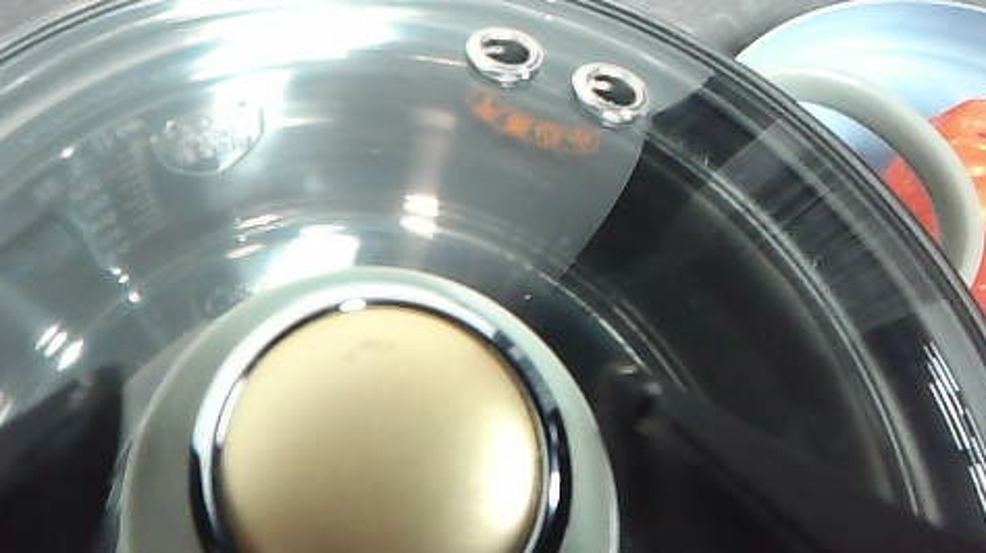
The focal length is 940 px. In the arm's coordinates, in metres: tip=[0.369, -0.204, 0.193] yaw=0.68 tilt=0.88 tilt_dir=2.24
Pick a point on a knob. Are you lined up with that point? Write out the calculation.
Knob: at (381, 483)
Spot straight below the gripper: (364, 391)
Error right in the image ≈ 0.002 m
Error up in the image ≈ -0.015 m
Image right, in the arm's axes = (cos(yaw), sin(yaw)) = (cos(0.68), sin(0.68)) = (0.778, 0.629)
Image up, in the arm's axes = (-sin(yaw), cos(yaw)) = (-0.629, 0.778)
Move = error right × image right + error up × image up = 0.002 × (0.778, 0.629) + (-0.015) × (-0.629, 0.778) = (0.011, -0.010) m
Goal = tip + move = (0.369, -0.204) + (0.011, -0.010) = (0.380, -0.214) m
Distance to move = √(0.011² + (-0.010)²) = 0.015 m
Lined up (within 0.02 m)? 0.015 < 0.02, so yes
